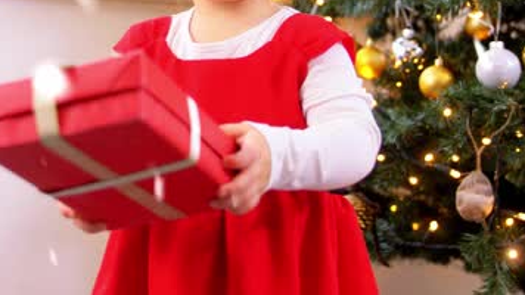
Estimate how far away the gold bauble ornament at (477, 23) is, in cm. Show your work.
Opposite edges: (479, 9), (479, 40)
Actual size ≈ 5.0 cm
Apparent size = 40 - 9 = 31 px
Focal length ≈ 1020 px
Depth = focal length · actual size / apparent size = 1020 · 5.0 / 31 = 164.5 cm
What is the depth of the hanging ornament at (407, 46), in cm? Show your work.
Opposite edges: (402, 29), (416, 60)
Actual size ≈ 5.4 cm
Apparent size = √((416 - 402)² + (60 - 29)²) = 34 px
Depth = focal length · actual size / apparent size = 1020 · 5.4 / 34 = 162.0 cm
